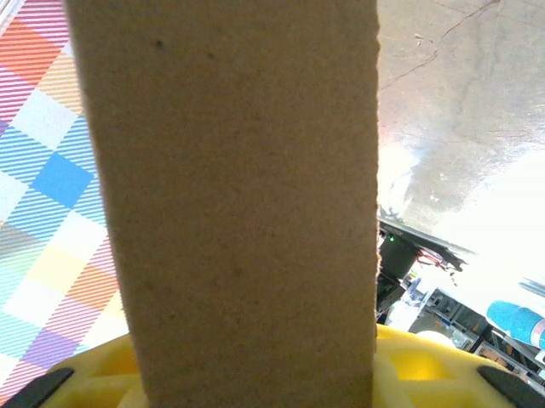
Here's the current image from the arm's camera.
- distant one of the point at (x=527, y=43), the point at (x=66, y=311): The point at (x=66, y=311).
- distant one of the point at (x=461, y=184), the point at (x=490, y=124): The point at (x=461, y=184).
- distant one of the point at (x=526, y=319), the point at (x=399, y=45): The point at (x=526, y=319).
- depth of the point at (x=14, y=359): 73.3 cm.
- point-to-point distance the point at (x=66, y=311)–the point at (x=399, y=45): 84.4 cm.
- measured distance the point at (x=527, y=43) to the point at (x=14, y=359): 98.3 cm.
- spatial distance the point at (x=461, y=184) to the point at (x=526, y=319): 31.8 cm.
